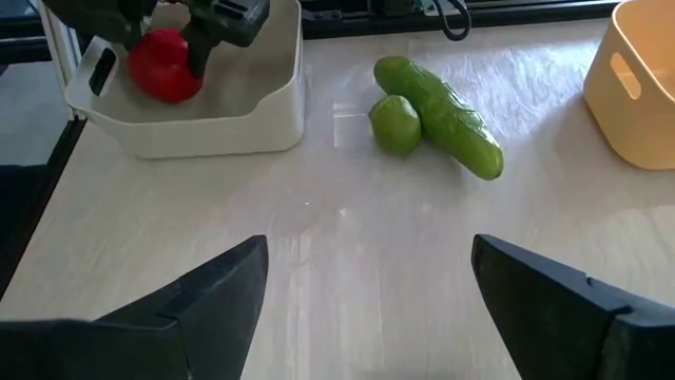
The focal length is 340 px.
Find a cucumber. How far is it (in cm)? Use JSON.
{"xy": [448, 120], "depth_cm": 29.7}
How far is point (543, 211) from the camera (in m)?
0.29
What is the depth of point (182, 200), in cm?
32.2
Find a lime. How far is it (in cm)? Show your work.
Pixel: (396, 125)
Endpoints: (382, 98), (409, 152)
Span in pixels = √((409 - 382)² + (152 - 98)²) = 60 px
Actual span ≈ 5.5 cm
Depth = focal length · actual span / span in pixels = 340 · 5.5 / 60 = 31.2 cm
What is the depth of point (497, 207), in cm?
29.5
